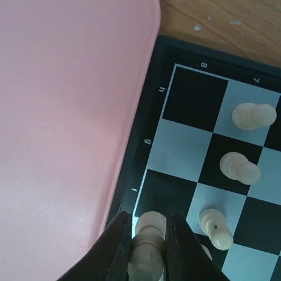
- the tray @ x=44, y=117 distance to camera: 16.0cm
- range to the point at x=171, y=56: 13.7cm
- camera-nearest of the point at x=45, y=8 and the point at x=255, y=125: the point at x=255, y=125
